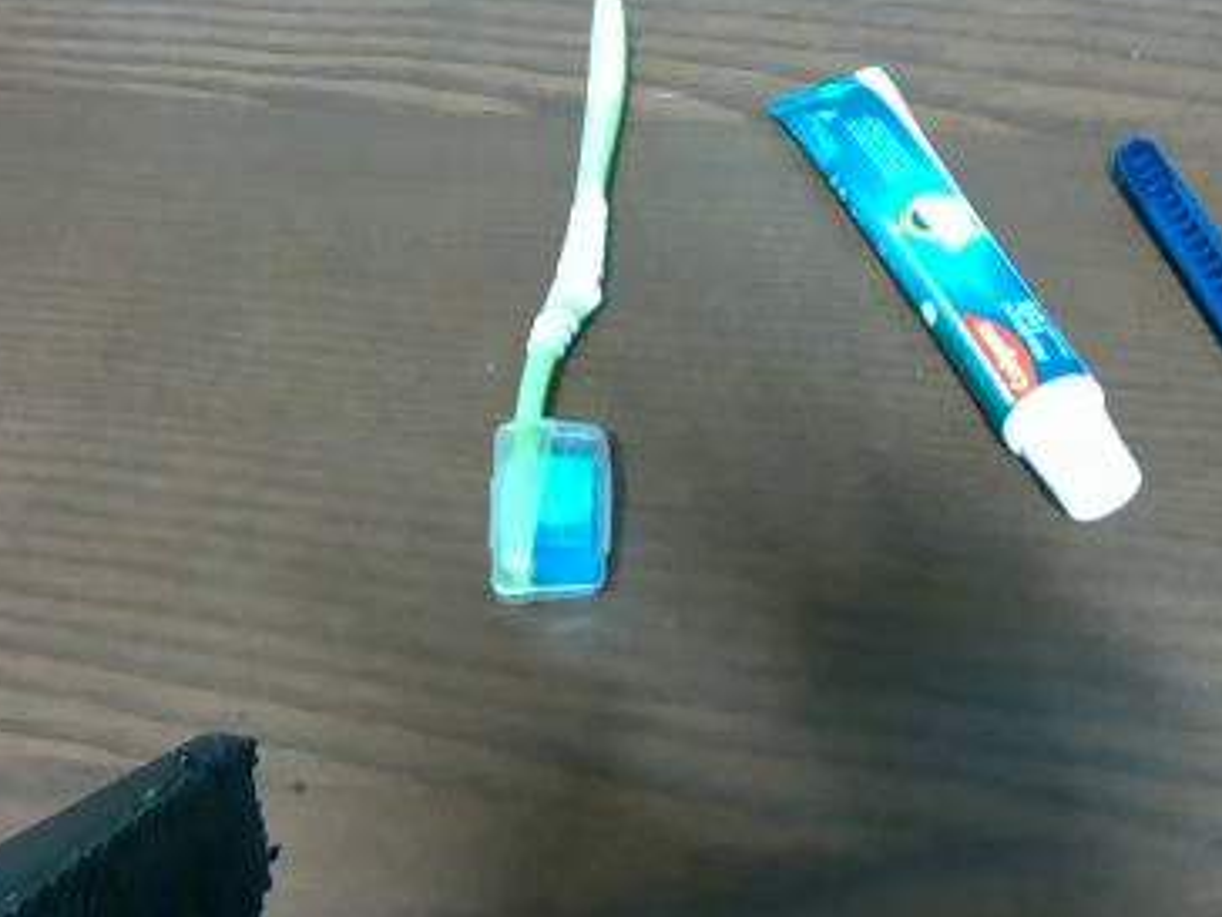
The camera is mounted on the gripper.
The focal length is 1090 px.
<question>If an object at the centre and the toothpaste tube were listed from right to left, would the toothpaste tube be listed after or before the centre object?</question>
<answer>before</answer>
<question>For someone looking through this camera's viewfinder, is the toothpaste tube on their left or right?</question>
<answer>right</answer>
